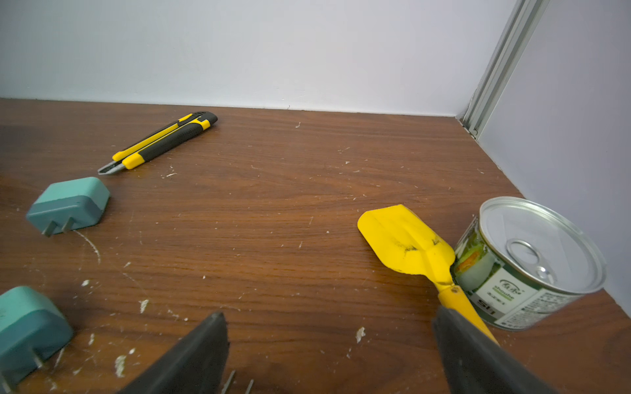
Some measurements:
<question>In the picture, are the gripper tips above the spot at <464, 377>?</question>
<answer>yes</answer>
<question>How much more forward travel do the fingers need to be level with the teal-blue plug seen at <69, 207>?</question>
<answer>121 mm</answer>
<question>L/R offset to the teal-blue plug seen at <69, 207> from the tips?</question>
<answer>left 248 mm</answer>
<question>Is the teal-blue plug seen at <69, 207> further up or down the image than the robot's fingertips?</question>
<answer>up</answer>
